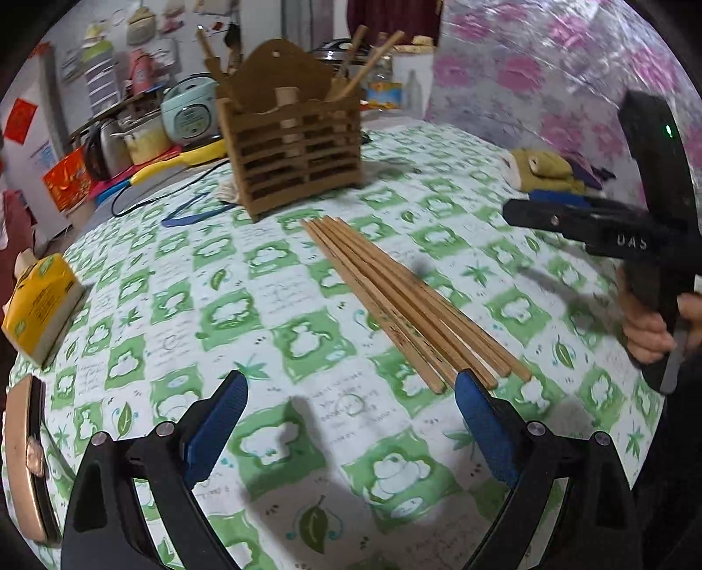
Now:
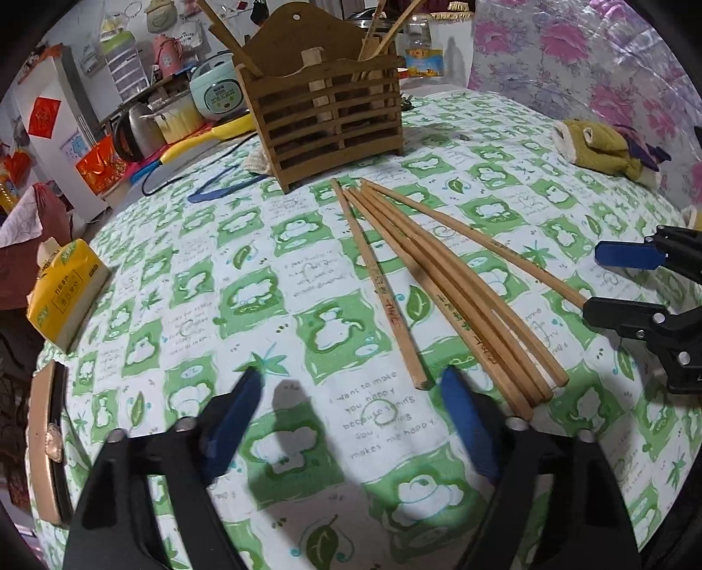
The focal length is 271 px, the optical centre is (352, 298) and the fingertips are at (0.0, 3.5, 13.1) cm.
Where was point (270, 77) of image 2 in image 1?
[249, 113]
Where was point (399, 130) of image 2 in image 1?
[357, 165]
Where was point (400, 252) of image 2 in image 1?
[359, 275]
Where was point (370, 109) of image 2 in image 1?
[333, 146]
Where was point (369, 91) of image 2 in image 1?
[333, 130]
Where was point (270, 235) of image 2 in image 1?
[243, 260]
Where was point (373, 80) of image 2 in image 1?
[338, 119]
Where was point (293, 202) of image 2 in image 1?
[262, 230]
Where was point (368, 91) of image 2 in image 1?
[333, 129]
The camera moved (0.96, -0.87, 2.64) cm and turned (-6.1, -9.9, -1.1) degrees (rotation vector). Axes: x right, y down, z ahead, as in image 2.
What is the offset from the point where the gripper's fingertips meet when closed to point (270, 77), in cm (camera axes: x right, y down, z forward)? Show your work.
Match in image 1: (249, 113)
Lens distortion: too large to triangulate
Estimated depth ≈ 15.8 cm
Right of the camera ≈ -6.8 cm
Down from the camera ≈ -18.1 cm
Offset = (right, down, depth) - fingertips = (-6.8, -18.1, 15.8) - (0.0, 3.5, 13.1) = (-6.8, -21.6, 2.7) cm
Between the fingers? no
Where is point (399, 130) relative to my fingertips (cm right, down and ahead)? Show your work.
Match in image 1: (357, 165)
Lens distortion: too large to triangulate
Estimated depth ≈ 24.4 cm
Right of the camera ≈ 4.9 cm
Down from the camera ≈ -17.9 cm
Offset = (right, down, depth) - fingertips = (4.9, -17.9, 24.4) - (0.0, 3.5, 13.1) = (4.9, -21.4, 11.3) cm
Between the fingers? no
